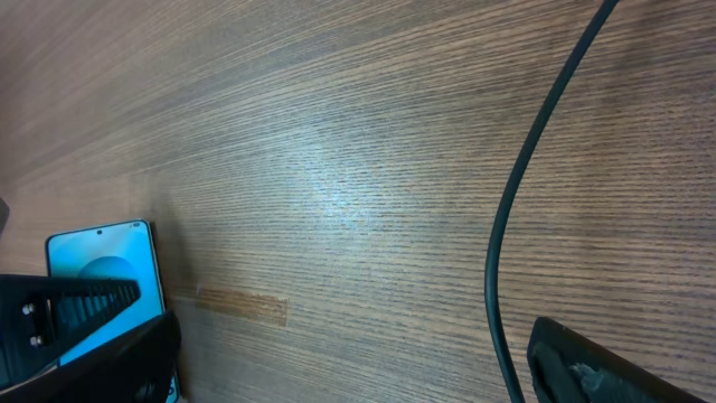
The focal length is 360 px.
[request] Checking alignment with the phone at (107, 251): does the arm go left or right?
A) left
B) right
[reply] A)
[request] How far forward must the end effector still travel before its fingertips draw even with the phone at (107, 251)?
A) 264 mm
B) 160 mm
C) 96 mm
[reply] B)
